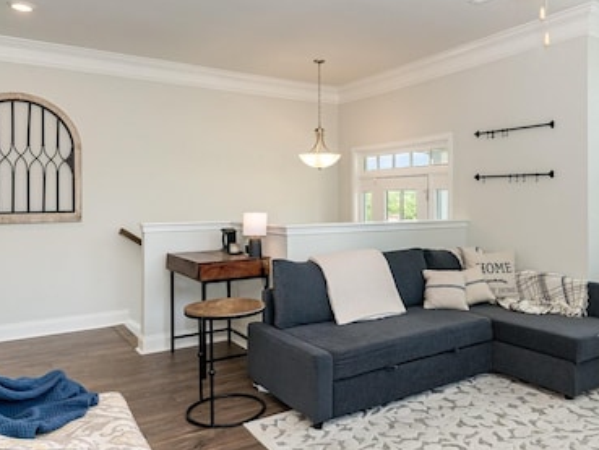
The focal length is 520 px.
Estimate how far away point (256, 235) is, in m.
4.273
